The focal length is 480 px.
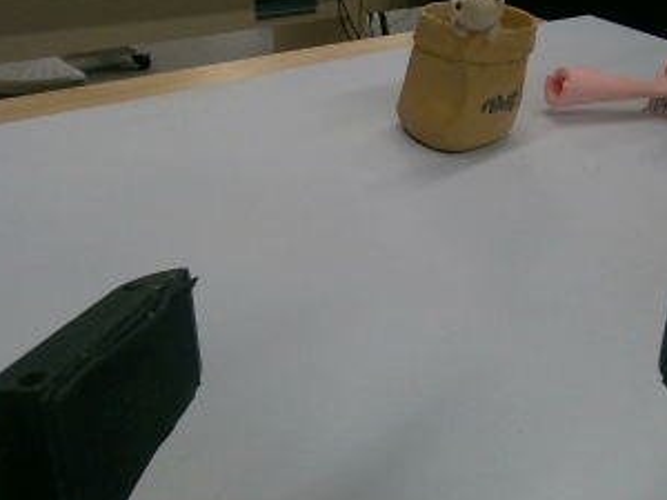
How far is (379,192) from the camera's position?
280mm

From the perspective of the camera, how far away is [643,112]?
0.383m

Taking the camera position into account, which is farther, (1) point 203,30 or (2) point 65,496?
(1) point 203,30

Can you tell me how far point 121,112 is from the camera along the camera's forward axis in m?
0.352

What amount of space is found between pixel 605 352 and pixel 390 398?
3.73 inches

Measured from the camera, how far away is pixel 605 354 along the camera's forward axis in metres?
0.190

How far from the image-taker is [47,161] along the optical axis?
0.299 meters

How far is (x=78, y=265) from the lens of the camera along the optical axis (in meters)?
0.229

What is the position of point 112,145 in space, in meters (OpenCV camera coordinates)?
(-0.137, -0.065, 0.315)

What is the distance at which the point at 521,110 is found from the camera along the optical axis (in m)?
0.378

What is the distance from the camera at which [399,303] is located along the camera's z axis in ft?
0.696

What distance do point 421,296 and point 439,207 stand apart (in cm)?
7.3

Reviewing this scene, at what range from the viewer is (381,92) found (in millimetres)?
397

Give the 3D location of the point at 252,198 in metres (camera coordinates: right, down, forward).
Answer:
(-0.044, -0.028, 0.272)

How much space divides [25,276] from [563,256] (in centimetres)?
25.2

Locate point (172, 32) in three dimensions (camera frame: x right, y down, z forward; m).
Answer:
(-0.438, -0.597, 1.371)

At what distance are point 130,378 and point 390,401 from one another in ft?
0.397

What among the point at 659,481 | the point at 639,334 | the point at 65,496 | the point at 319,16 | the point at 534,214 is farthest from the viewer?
the point at 319,16

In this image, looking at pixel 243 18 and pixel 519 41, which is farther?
pixel 243 18

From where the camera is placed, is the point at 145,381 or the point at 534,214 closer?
the point at 145,381

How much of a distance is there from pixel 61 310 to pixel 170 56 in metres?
2.090

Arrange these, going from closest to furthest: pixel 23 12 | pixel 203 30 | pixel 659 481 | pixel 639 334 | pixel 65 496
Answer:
pixel 65 496, pixel 659 481, pixel 639 334, pixel 23 12, pixel 203 30

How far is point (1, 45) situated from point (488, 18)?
1.306m
